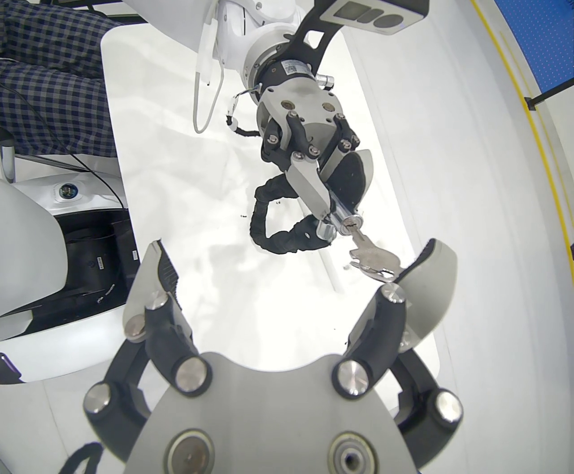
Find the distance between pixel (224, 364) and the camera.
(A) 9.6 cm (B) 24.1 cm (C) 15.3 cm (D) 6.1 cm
D
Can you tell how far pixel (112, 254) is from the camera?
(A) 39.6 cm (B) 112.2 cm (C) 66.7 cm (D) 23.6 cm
C
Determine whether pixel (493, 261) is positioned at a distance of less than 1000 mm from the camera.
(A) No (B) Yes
A
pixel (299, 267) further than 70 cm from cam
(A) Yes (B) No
B
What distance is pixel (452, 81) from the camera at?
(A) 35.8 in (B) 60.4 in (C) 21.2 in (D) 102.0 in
B
